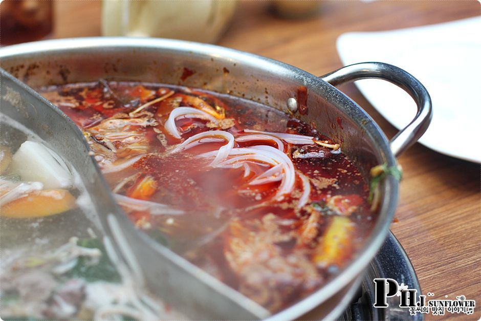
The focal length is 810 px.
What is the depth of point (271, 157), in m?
0.535
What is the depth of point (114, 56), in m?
0.625
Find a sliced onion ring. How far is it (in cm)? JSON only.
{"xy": [213, 135], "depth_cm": 56.2}
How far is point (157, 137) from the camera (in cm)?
56.7
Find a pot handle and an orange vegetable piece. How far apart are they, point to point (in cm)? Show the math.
Pot handle: at (399, 82), depth ≈ 51.6 cm
Orange vegetable piece: at (335, 242), depth ≈ 46.2 cm
Difference across the image ≈ 10.9 cm
Depth difference = 51.6 − 46.2 = 5.4 cm
Straight-line distance = √(difference across the image² + depth difference²) = √(10.9² + 5.4²) = 12.2 cm
